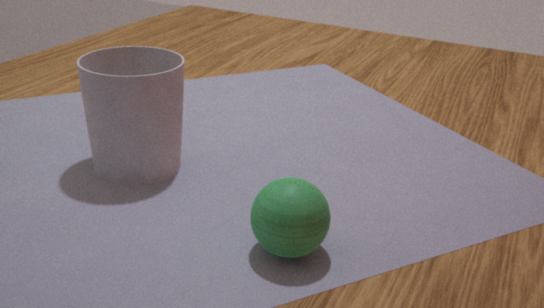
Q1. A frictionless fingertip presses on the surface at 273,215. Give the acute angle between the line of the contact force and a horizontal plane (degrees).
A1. About 27°.

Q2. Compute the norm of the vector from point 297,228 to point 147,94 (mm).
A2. About 171 mm.

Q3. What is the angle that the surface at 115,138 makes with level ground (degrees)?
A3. About 87°.

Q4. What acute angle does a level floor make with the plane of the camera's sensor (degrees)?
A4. About 65°.

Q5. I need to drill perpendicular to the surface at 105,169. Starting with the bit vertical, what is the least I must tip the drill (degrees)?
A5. About 86°.

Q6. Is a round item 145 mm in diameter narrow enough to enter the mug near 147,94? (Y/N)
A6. N.

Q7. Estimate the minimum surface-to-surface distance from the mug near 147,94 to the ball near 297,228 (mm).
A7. About 115 mm.

